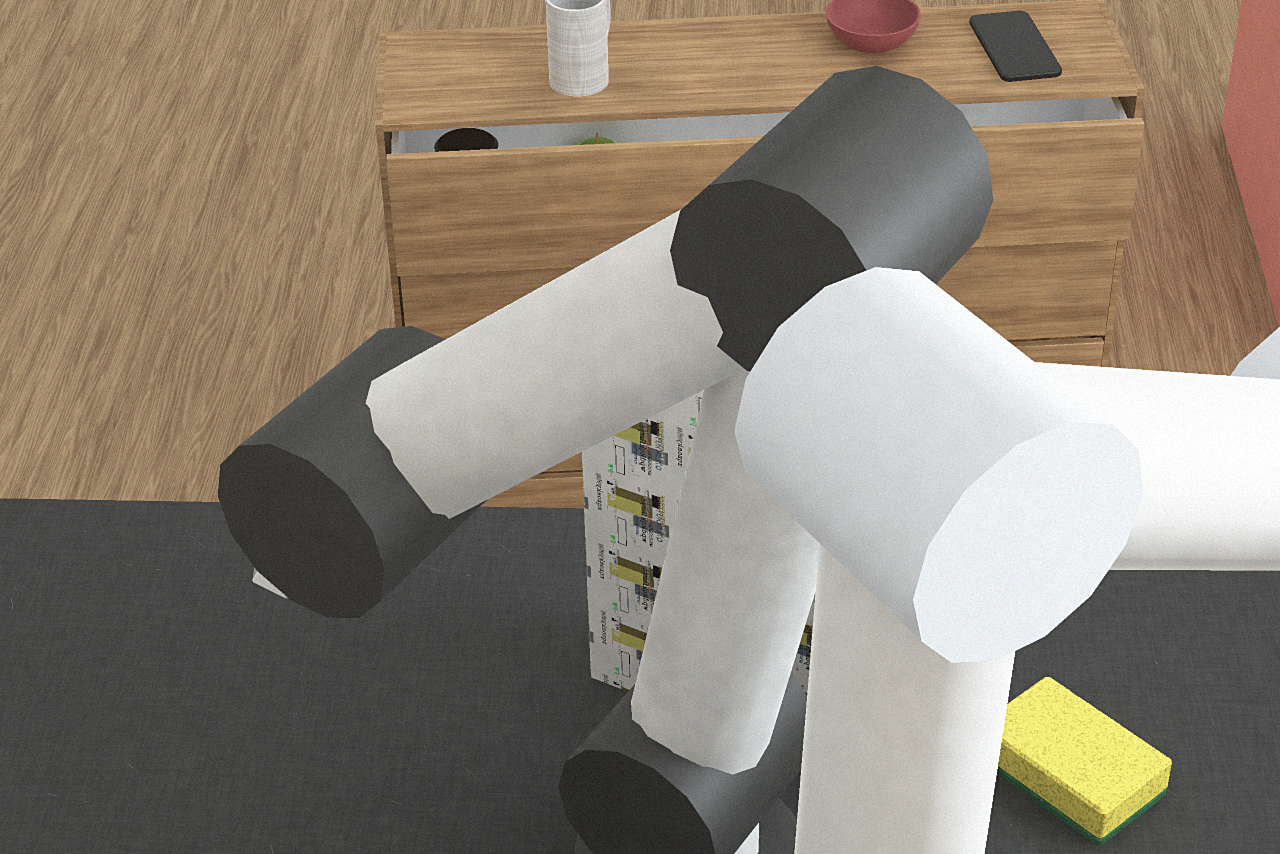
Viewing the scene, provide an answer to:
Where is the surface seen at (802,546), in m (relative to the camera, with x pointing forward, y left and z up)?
(1.195, -0.083, -0.061)

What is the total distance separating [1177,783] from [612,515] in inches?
15.81

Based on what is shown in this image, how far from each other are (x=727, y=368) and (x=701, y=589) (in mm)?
159

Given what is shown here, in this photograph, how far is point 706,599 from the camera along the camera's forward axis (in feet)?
4.02

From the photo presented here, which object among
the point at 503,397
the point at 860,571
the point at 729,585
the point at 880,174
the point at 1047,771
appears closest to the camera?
the point at 860,571

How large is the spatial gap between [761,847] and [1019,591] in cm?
57.6

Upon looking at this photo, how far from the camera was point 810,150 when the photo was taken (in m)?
1.05

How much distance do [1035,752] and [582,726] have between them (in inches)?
11.67

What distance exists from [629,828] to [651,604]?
20.6 centimetres

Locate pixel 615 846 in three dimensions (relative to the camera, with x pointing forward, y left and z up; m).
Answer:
(1.363, 0.014, -0.244)

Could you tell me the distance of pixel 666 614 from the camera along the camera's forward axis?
1262 millimetres

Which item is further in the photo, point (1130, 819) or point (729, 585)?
point (1130, 819)

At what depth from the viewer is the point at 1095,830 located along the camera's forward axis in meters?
1.46

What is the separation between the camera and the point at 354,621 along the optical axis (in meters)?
1.64

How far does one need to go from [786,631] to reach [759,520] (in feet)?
0.32

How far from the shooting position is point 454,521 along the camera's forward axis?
1212mm

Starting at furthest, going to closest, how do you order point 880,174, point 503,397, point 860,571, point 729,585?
point 729,585 → point 503,397 → point 880,174 → point 860,571

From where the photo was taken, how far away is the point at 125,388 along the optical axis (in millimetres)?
3379

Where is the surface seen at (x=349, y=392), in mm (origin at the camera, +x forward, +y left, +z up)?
(1188, 147, 17)

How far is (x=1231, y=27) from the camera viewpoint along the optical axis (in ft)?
13.64

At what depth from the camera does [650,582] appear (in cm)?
150.4

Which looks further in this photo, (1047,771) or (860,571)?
(1047,771)
